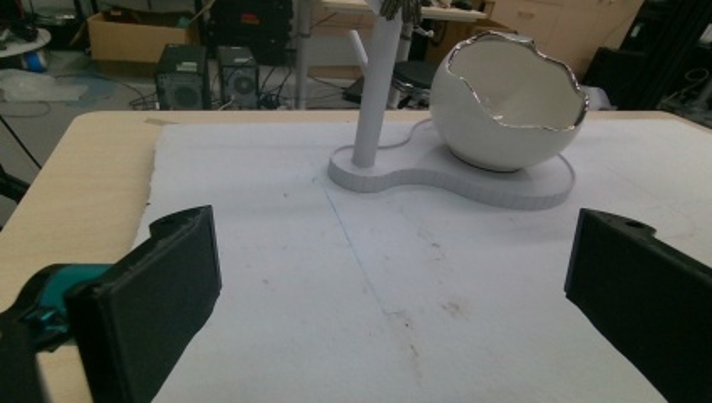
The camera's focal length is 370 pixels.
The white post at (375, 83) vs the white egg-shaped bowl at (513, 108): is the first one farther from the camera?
No
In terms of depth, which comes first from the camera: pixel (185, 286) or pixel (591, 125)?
Pixel (185, 286)
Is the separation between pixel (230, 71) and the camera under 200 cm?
Yes
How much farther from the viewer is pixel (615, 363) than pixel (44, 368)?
2.8 cm
